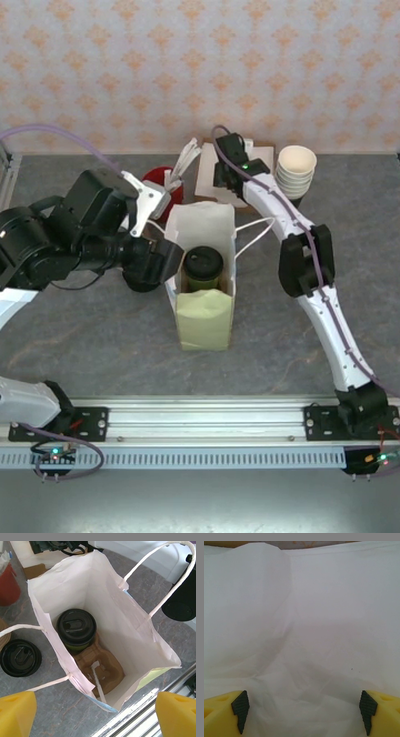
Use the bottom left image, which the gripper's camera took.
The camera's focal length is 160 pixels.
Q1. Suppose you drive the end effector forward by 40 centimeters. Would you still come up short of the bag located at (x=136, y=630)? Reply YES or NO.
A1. NO

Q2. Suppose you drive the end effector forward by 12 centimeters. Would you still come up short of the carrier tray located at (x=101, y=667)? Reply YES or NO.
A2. YES

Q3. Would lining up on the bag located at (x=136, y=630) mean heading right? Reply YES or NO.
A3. YES

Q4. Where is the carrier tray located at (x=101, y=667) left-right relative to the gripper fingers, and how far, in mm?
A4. right 17

